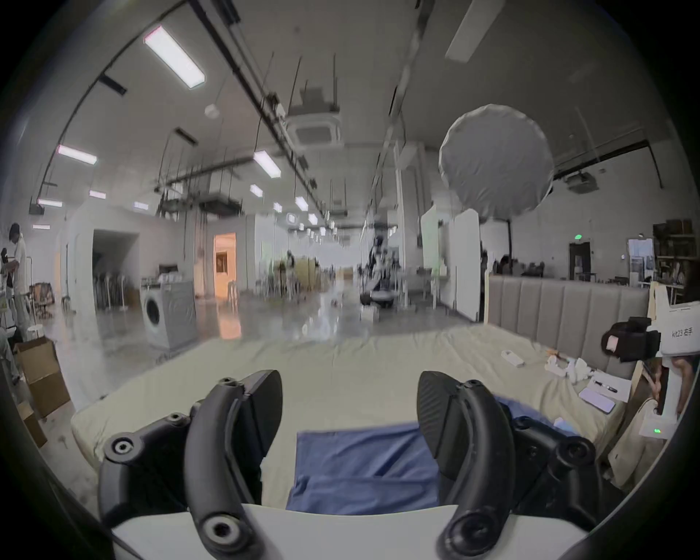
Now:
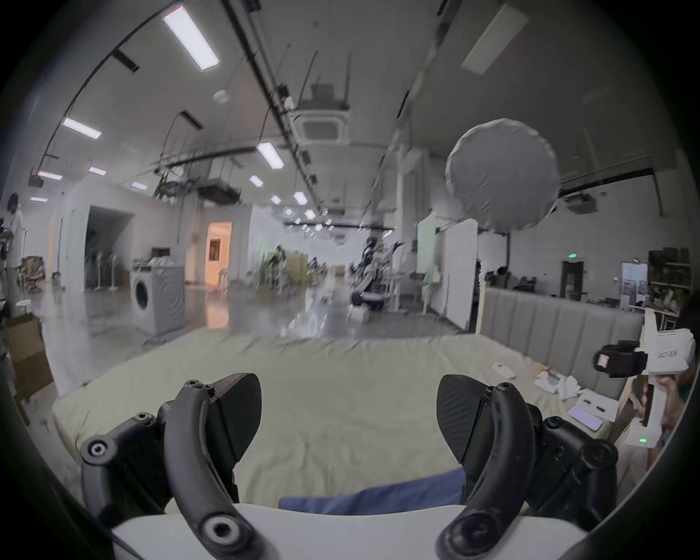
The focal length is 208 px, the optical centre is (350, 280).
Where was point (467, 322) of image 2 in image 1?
[477, 313]
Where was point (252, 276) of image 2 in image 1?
[261, 286]
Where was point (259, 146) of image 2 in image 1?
[255, 155]
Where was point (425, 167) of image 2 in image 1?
[422, 161]
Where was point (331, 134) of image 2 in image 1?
[325, 137]
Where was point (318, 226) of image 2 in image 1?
[322, 230]
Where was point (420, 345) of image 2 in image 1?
[428, 338]
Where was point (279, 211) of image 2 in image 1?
[282, 219]
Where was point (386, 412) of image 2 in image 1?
[394, 405]
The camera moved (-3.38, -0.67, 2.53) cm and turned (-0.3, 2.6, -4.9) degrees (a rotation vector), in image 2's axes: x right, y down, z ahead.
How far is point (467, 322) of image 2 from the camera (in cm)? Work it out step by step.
In image 1: (477, 313)
Lens distortion: too large to triangulate
Depth ≈ 281.2 cm
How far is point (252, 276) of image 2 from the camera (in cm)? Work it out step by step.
In image 1: (261, 286)
Lens distortion: small
Without the rotation = (261, 286) rotated by (0.3, -2.6, 4.9) degrees = (249, 277)
Parallax in x = 249 - 252 = -3 px, too small to triangulate
Depth ≈ 671.4 cm
